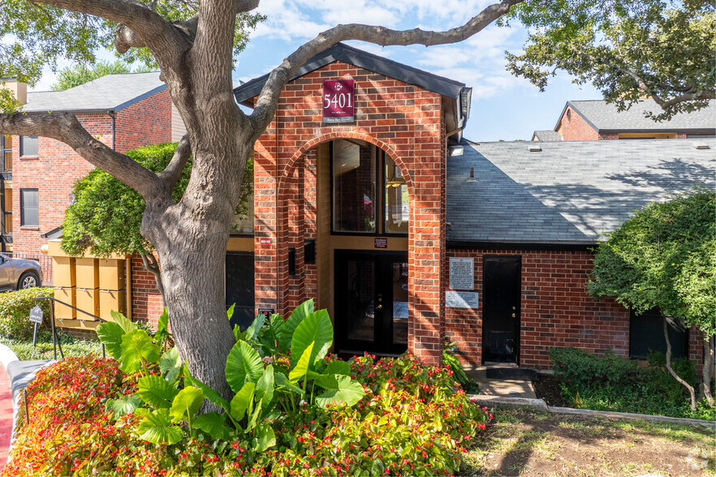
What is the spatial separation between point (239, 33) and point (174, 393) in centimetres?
797

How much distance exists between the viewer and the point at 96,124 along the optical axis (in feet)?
58.6

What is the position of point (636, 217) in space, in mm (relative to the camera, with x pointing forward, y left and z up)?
(8578, -4670, 361)

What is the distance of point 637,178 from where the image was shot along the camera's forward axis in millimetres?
11609

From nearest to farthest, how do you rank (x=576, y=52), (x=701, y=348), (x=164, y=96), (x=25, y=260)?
(x=701, y=348) < (x=576, y=52) < (x=25, y=260) < (x=164, y=96)

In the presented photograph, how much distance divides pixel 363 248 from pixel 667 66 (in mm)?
7031

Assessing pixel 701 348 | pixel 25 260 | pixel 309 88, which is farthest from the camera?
pixel 25 260

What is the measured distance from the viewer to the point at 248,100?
8.23 meters

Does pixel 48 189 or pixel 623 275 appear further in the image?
pixel 48 189

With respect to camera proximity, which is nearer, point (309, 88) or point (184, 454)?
point (184, 454)

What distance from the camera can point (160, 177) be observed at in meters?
6.34

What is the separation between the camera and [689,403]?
7863 mm

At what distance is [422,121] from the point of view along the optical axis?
747cm

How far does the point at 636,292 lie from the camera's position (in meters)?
7.93

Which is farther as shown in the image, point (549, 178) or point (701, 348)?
point (549, 178)

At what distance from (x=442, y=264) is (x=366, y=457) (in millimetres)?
3520

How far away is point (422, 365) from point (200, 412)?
294 centimetres

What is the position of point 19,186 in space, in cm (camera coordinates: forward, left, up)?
(2008, 1332, 203)

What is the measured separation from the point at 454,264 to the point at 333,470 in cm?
597

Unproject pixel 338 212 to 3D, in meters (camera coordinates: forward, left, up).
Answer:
(10.65, 0.40, 0.53)

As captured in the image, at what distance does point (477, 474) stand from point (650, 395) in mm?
4648

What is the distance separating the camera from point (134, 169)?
20.0 feet

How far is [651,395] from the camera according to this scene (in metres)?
8.20
